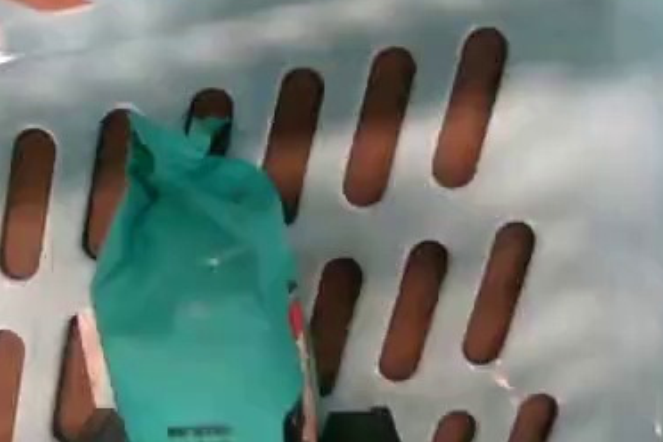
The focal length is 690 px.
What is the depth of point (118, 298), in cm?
10.7
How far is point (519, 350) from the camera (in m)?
0.177
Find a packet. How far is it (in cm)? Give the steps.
Position in the image: (193, 286)
Opposite edges: (114, 396), (309, 362)
Apparent size = √((309 − 114)² + (396 − 362)²) = 198 px
Physical size ≈ 3.2 cm
Depth = focal length × physical size ÷ apparent size = 690 × 3.2 ÷ 198 = 11.2 cm
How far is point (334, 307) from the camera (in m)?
0.174
